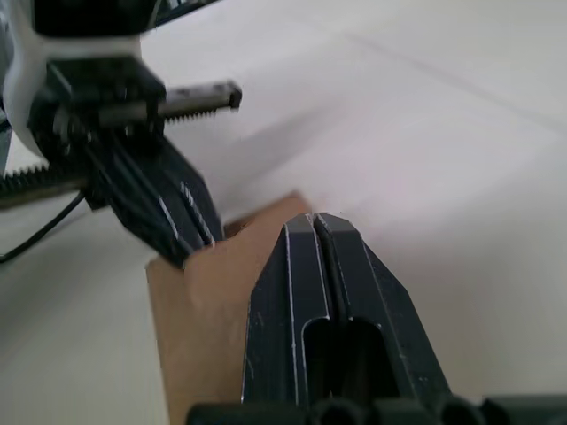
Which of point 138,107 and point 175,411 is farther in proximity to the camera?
point 138,107

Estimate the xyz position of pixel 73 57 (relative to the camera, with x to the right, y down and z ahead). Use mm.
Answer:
(-80, -60, 132)

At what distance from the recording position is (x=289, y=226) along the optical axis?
3.27 inches

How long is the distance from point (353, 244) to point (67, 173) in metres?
0.121

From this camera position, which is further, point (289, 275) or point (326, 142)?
point (326, 142)

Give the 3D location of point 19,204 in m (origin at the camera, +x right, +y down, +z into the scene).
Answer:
(-0.099, -0.003, 0.131)

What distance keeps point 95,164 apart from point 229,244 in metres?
0.066

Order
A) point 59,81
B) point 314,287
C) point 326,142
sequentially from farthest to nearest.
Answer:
point 326,142, point 59,81, point 314,287

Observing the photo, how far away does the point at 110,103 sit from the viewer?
0.415 feet

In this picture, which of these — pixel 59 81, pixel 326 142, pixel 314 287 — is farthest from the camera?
pixel 326 142

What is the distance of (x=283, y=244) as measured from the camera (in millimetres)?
77

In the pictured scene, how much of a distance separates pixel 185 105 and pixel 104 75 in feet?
0.110

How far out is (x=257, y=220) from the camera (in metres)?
0.113

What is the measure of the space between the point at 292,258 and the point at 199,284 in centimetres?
4.2

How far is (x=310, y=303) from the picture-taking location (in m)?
0.062

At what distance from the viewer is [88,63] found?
0.132 m

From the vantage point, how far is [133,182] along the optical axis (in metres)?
0.124

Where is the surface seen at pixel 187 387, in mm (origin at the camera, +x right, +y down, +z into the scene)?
(-25, 46, 92)

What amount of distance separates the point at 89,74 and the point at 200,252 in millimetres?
81

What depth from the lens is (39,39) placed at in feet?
0.405

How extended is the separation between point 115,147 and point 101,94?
0.064 ft

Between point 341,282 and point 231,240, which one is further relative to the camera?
point 231,240

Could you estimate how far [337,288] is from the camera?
0.065m
